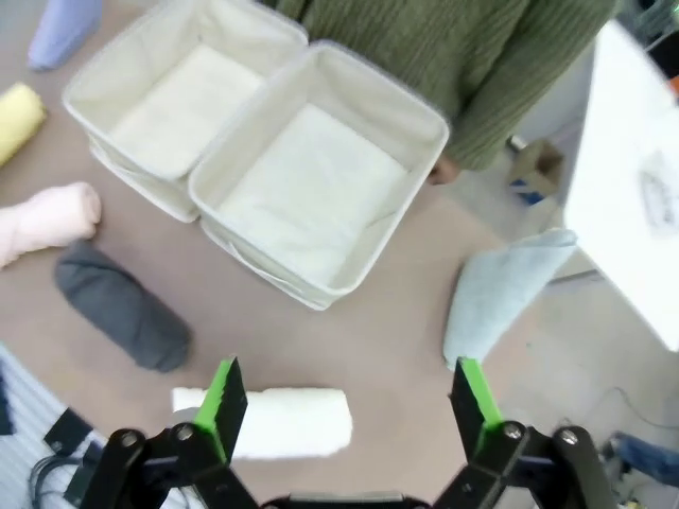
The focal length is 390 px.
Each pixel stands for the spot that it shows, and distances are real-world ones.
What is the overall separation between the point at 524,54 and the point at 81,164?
64.5 cm

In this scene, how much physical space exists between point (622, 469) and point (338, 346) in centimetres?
226.4

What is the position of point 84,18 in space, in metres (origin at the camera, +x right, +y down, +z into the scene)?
(-0.508, -0.477, 0.517)

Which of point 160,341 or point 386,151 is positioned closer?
point 160,341

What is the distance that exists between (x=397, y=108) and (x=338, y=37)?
0.145 meters

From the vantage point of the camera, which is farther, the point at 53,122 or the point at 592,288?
the point at 592,288

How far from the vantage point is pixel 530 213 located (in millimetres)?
1841

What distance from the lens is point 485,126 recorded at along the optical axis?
0.498m

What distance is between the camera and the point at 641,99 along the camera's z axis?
0.970m

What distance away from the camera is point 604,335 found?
183.3 cm

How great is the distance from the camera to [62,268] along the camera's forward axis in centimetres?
38.2

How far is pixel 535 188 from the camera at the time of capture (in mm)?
1687

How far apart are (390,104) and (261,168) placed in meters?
0.209

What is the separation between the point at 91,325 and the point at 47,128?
338mm

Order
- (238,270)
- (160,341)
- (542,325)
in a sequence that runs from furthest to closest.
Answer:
(542,325) > (238,270) > (160,341)

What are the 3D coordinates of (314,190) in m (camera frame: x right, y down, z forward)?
(-0.044, -0.107, 0.564)

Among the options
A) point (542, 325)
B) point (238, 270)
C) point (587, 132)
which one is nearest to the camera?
point (238, 270)

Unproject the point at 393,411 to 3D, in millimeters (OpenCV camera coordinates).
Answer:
(71, 219, 533)

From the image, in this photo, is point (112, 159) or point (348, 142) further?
point (348, 142)

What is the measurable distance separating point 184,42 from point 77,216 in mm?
317

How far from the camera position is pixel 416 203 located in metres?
0.606

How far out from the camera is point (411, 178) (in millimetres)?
540

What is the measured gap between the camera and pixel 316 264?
544mm
